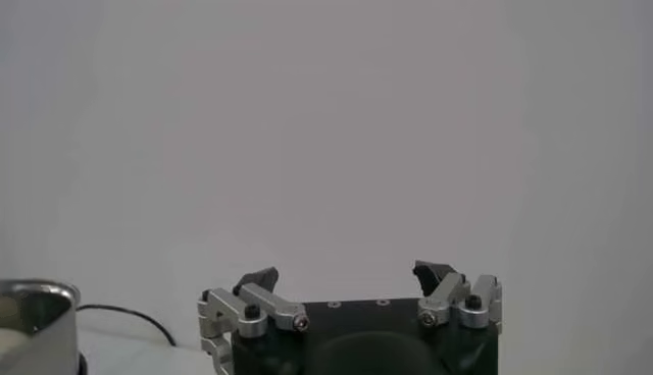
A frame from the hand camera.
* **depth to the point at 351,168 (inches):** 19
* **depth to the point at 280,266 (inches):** 22
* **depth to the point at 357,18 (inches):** 18
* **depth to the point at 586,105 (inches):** 16
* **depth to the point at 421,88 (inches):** 17
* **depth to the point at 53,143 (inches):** 26
